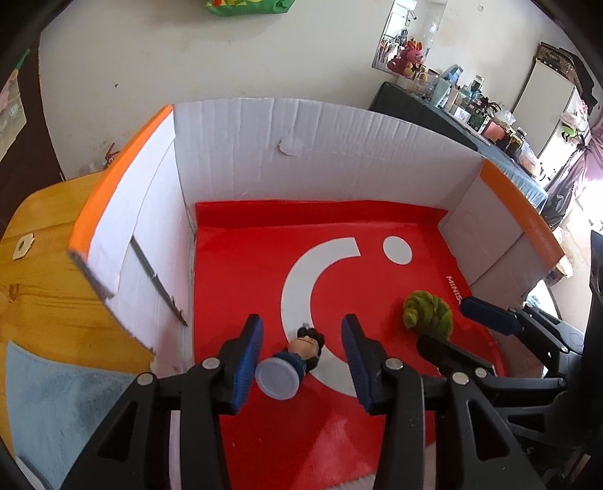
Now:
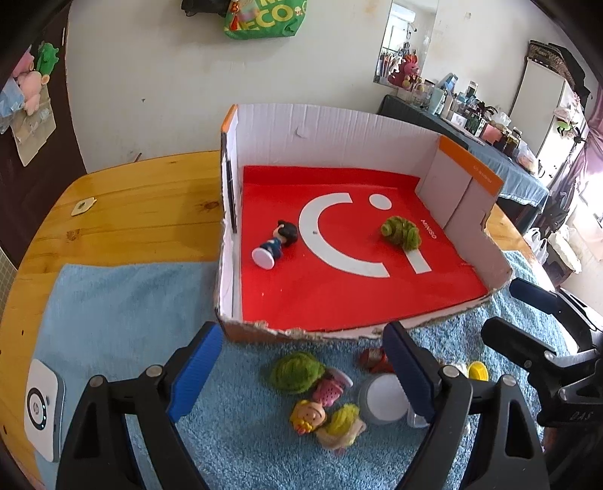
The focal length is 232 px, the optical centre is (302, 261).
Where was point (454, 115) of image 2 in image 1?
[458, 109]
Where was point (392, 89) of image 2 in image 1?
[392, 76]
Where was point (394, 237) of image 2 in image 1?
[418, 326]
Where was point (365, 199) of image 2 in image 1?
[377, 248]
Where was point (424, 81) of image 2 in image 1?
[428, 70]
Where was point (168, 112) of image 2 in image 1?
[142, 97]
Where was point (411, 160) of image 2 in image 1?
[443, 190]
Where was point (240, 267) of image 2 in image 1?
hidden
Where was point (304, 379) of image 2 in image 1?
out of view
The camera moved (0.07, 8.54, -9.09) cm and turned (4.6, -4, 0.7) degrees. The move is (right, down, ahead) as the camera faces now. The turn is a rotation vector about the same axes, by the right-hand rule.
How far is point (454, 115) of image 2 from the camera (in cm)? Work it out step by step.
Match in image 1: (458, 109)
Lens distortion: too large to triangulate
Depth ≈ 86.6 cm
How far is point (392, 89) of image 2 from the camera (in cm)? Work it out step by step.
Match in image 1: (392, 76)
Lens distortion: too large to triangulate
Depth ≈ 98.8 cm
